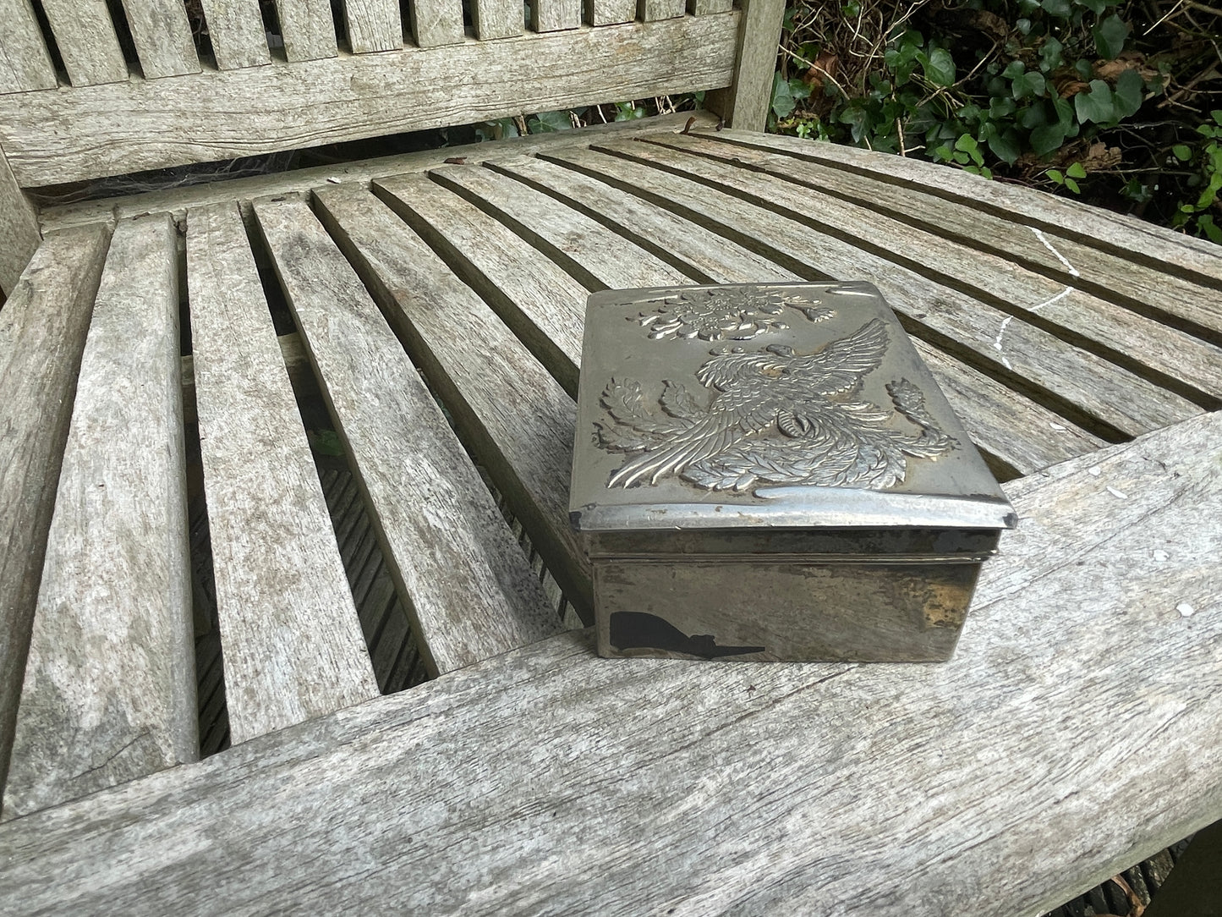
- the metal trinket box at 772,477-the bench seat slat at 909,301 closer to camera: the metal trinket box
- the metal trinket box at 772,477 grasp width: 97 mm
